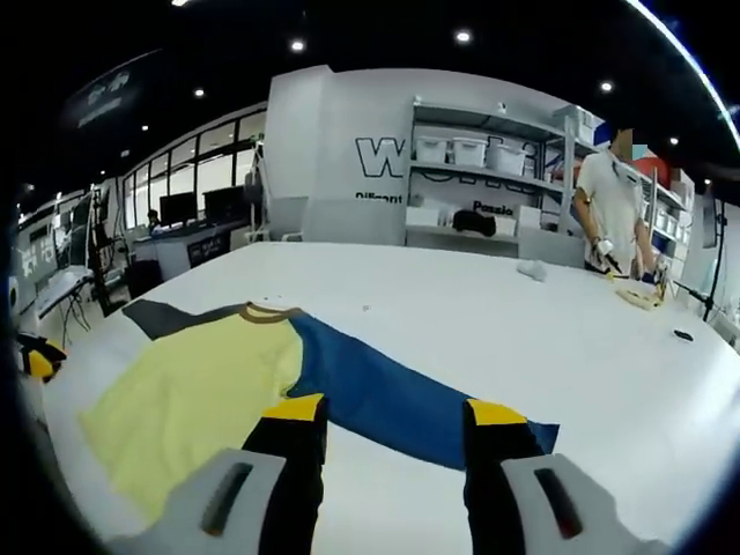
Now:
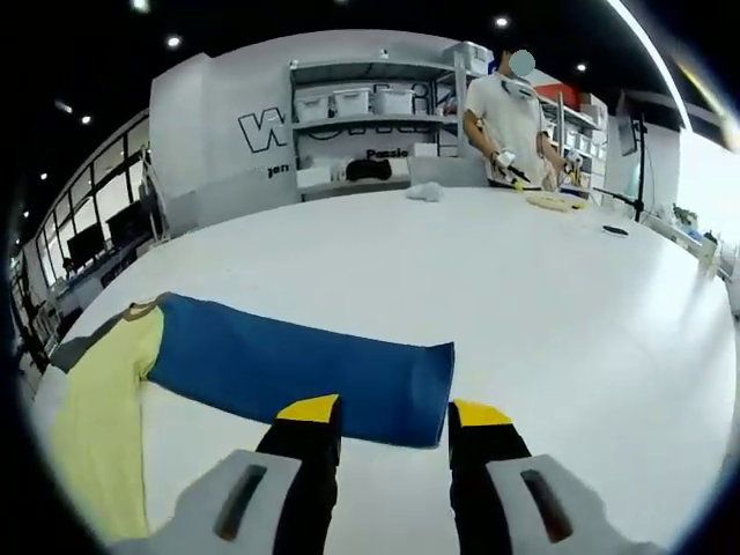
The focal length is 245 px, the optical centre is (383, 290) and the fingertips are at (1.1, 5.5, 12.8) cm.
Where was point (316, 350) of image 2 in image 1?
[443, 404]
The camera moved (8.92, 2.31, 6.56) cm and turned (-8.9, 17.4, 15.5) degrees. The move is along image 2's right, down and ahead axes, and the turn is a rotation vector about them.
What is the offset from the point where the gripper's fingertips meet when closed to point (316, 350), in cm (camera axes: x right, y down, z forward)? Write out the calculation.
In image 1: (443, 404)
Lens distortion: too large to triangulate
Estimated depth ≈ 20.9 cm
Right of the camera ≈ -6.1 cm
Down from the camera ≈ 5.4 cm
From the fingertips = (right, down, depth) - fingertips = (-6.1, 5.4, 20.9) - (1.1, 5.5, 12.8) = (-7.2, -0.1, 8.1) cm
Between the fingers? no
